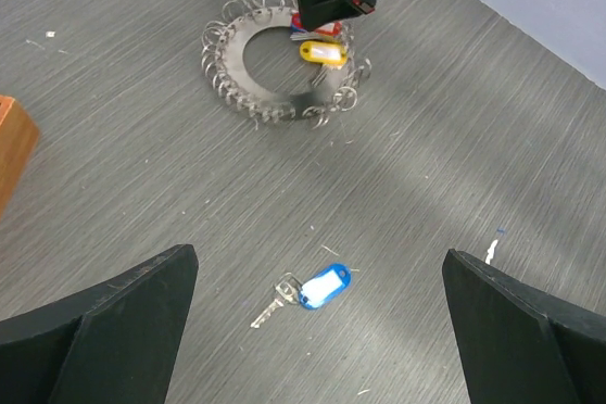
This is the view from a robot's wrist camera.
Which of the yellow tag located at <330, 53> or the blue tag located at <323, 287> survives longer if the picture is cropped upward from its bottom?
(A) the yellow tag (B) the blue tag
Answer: A
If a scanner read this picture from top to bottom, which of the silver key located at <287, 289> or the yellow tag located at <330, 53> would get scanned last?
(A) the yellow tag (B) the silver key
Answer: B
